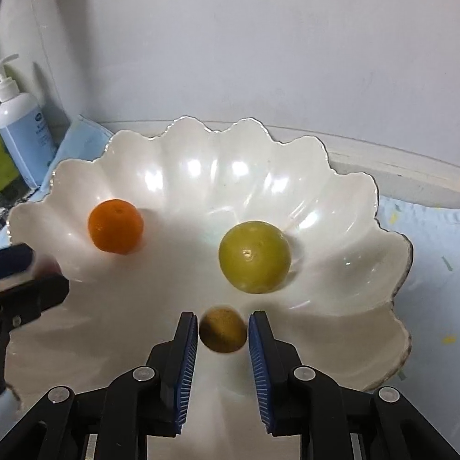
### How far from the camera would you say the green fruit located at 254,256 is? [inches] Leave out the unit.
6.7

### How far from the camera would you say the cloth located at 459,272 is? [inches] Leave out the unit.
7.3

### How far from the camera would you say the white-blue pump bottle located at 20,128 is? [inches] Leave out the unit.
9.7

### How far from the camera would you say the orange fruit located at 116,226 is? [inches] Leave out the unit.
8.2

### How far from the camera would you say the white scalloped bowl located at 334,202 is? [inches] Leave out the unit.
7.8

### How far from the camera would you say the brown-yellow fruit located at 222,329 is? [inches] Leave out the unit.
4.7

